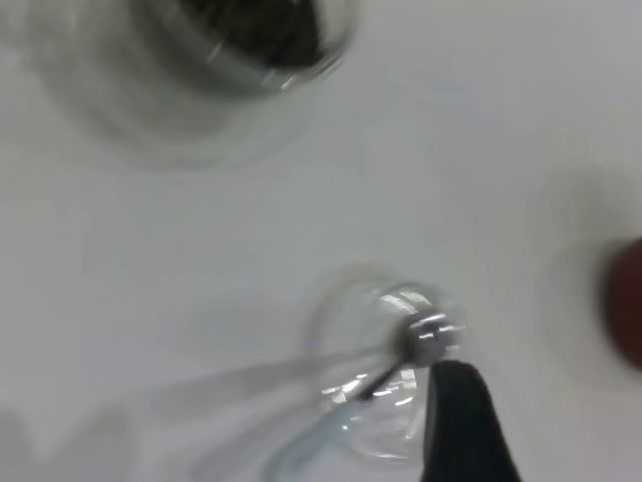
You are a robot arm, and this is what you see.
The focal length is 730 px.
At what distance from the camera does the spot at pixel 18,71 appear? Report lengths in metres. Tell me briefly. About 0.272 m from the camera.
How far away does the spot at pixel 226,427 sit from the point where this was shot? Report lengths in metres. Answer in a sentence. Its depth is about 0.286 m.
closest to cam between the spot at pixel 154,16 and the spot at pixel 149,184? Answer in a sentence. The spot at pixel 154,16 is closer.
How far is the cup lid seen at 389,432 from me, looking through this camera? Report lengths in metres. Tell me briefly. Somewhere near 0.327 m.
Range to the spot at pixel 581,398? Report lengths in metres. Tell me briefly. 0.404 m, roughly.
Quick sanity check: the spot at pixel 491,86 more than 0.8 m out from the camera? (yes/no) no
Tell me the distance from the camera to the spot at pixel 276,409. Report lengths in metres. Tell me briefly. Maybe 0.300 m.
